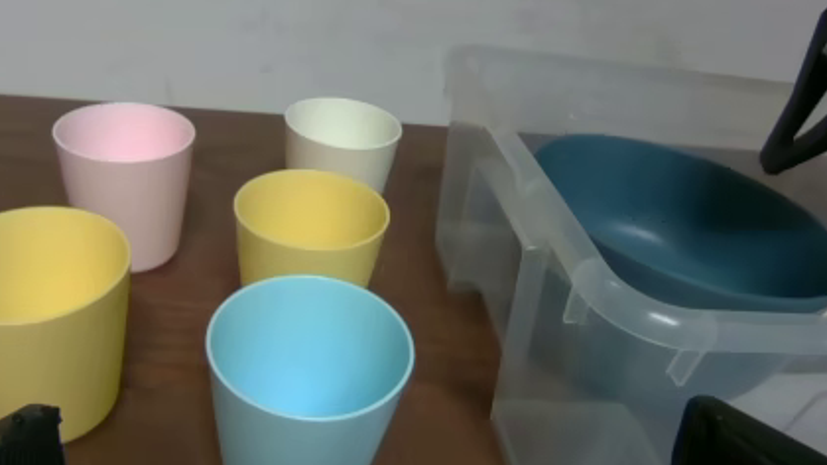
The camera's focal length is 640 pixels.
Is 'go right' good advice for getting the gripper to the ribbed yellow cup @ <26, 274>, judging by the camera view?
no

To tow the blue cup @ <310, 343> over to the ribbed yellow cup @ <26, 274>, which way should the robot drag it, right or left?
left

